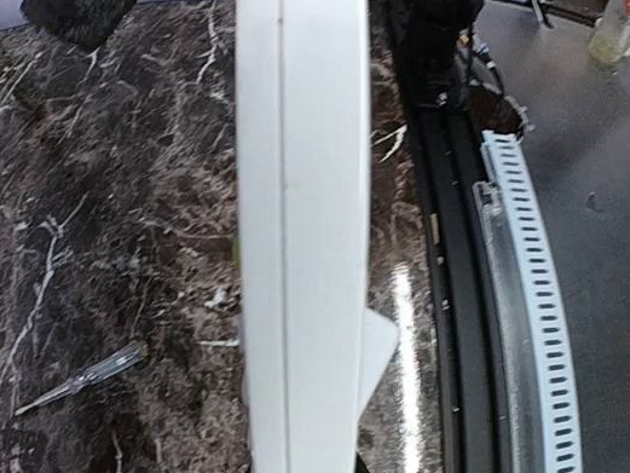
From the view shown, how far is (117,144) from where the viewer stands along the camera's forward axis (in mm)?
383

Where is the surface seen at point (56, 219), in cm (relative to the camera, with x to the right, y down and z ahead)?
(-24.3, -1.8, 33.8)

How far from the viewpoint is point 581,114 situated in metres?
0.45

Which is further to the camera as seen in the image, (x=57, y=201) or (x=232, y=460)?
(x=57, y=201)

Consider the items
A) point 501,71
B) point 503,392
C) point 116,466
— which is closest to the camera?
point 116,466

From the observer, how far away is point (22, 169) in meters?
0.36

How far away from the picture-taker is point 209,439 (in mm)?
261

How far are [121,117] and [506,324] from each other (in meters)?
0.42

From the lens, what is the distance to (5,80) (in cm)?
43.9

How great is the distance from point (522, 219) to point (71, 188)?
43.5 centimetres

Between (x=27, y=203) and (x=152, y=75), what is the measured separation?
205 millimetres

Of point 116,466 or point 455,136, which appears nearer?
point 116,466

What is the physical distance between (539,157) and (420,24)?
19.1 cm

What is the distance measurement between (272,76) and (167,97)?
1.404ft

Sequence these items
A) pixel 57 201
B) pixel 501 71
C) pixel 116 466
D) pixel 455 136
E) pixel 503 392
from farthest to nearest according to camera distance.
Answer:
pixel 501 71, pixel 455 136, pixel 57 201, pixel 503 392, pixel 116 466

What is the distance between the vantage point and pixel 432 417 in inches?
10.90

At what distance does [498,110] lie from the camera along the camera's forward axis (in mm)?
432

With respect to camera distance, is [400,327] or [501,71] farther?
[501,71]

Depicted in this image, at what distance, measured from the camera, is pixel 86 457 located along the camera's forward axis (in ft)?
0.80

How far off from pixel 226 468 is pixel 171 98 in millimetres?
365

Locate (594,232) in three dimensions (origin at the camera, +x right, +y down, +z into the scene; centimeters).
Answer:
(28.6, -0.6, 36.0)

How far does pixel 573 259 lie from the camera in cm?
34.4

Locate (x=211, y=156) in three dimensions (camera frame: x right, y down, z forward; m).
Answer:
(-0.097, -0.076, 0.378)
